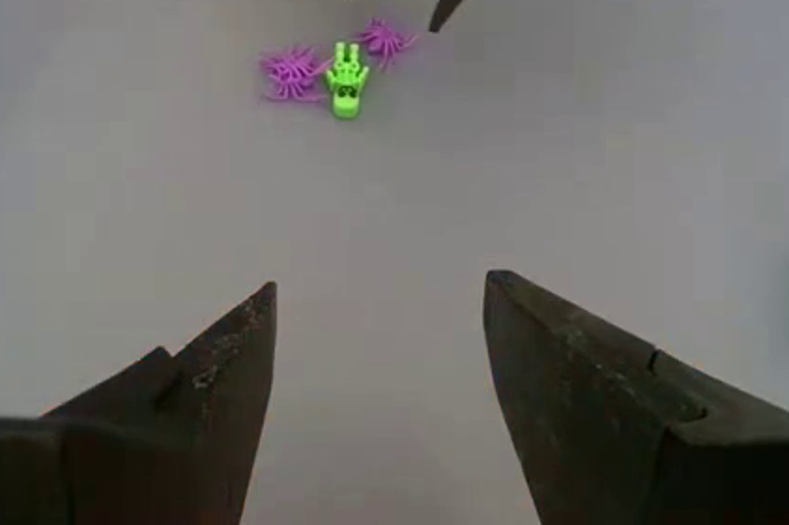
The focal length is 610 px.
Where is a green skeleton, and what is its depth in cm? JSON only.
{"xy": [348, 73], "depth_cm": 26.5}
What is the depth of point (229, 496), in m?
0.073
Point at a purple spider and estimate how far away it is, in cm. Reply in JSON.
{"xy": [290, 66], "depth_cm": 26.8}
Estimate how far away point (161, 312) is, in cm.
22.8
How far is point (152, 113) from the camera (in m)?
0.260
